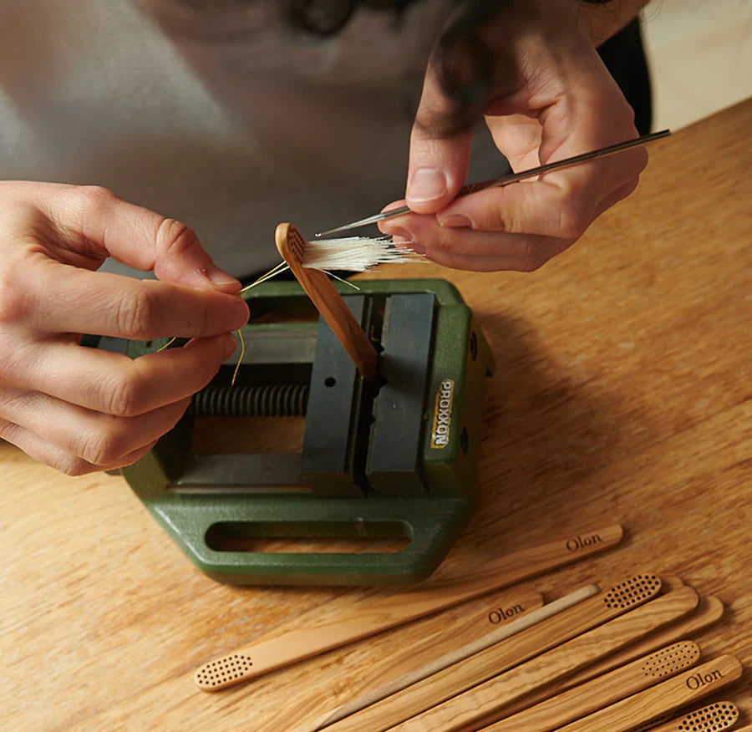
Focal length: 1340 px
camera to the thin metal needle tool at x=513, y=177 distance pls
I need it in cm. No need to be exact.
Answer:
47 centimetres.
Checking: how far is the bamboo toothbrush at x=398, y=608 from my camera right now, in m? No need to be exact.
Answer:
0.55 metres.
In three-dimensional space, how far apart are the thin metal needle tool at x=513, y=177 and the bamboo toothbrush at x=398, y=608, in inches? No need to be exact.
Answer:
7 inches.
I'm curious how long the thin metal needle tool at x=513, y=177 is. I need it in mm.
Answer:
130 millimetres.
